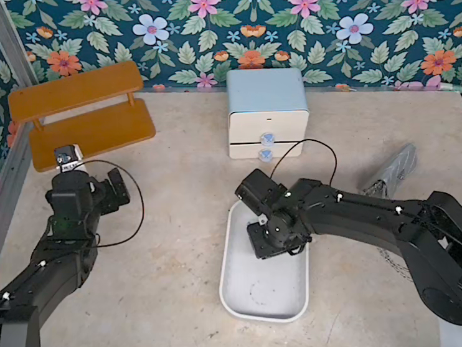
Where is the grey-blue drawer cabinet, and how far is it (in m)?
(267, 111), 0.964 m
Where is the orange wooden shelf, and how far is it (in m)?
(131, 122), 1.161 m
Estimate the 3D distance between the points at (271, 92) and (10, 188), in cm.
64.0
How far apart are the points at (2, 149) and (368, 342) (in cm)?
94.1
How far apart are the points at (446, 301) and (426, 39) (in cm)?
79.7
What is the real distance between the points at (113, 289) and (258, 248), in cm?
30.3
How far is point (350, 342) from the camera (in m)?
0.831
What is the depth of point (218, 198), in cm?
101.7
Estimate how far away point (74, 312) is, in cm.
86.0
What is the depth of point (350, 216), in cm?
60.2
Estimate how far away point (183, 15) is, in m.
1.091
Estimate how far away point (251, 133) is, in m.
1.017
